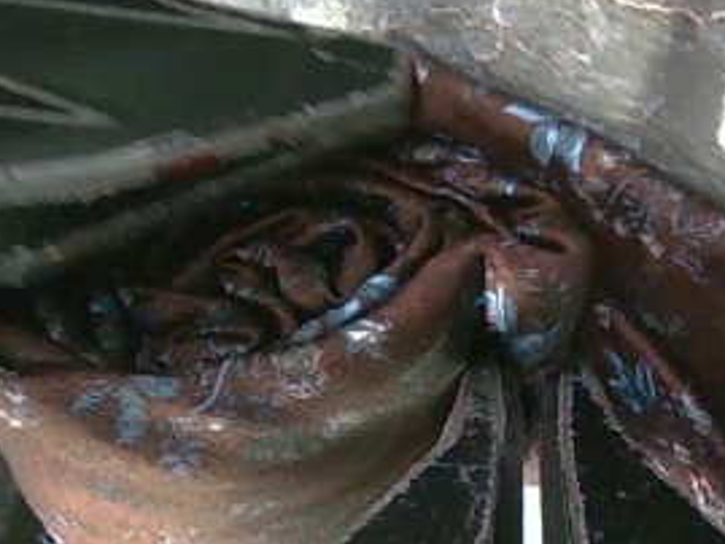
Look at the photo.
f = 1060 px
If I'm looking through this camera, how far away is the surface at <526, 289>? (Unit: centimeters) 12.4 centimeters.
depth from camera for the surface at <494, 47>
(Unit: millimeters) 124 millimeters.
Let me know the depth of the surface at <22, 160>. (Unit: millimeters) 113 millimeters.
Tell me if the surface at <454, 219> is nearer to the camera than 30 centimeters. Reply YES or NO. YES.
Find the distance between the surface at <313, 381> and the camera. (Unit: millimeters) 117 millimeters.
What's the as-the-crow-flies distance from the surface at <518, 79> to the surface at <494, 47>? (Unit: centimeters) 0.5 centimeters.
